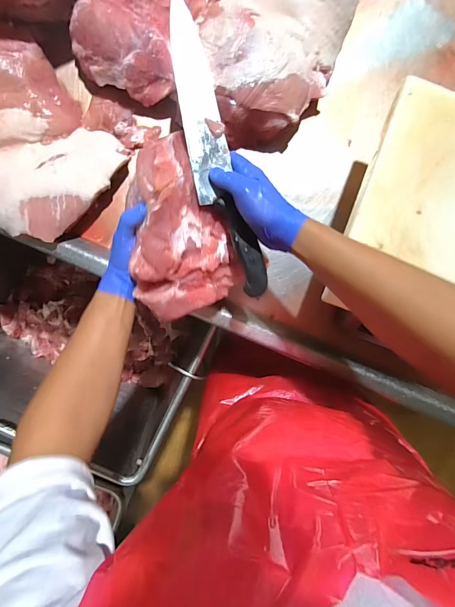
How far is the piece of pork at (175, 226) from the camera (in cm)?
41.5
